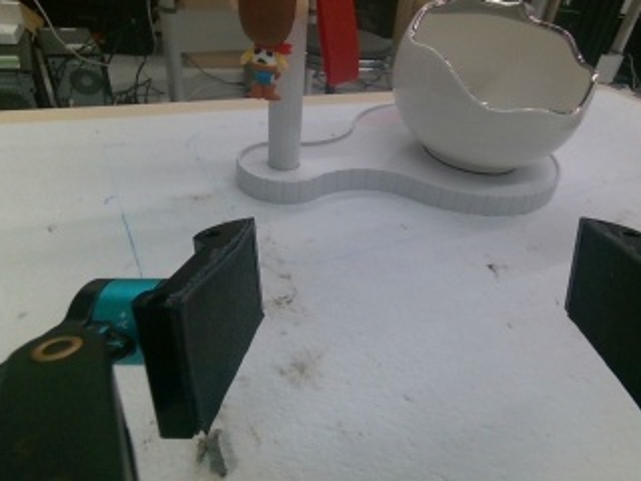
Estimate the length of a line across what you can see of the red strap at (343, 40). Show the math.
True size ≈ 1.9 cm
Edge pixels: (322, 43), (357, 39)
Apparent size = √((357 - 322)² + (43 - 39)²) = 35 px
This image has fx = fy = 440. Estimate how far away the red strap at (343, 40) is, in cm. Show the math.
Distance from the camera = focal length × true size / apparent size = 440 × 1.9 / 35 = 23.9 cm
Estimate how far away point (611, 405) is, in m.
0.18
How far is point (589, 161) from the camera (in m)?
0.42
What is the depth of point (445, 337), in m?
0.20
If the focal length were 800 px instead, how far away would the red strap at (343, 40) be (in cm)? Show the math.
Distance from the camera = focal length × true size / apparent size = 800 × 1.9 / 35 = 43.4 cm
